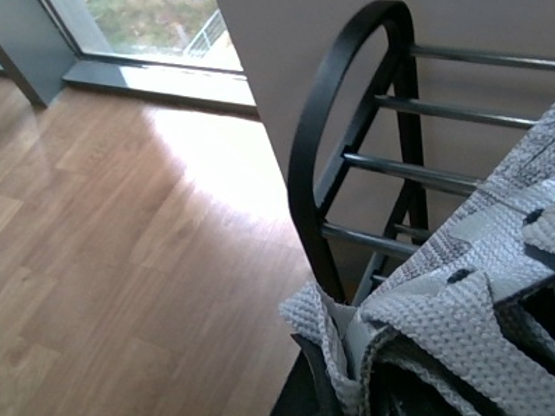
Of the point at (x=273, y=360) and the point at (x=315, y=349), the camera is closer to the point at (x=315, y=349).
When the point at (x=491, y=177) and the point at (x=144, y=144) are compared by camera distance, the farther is the point at (x=144, y=144).
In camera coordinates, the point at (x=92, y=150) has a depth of 1.393 meters.
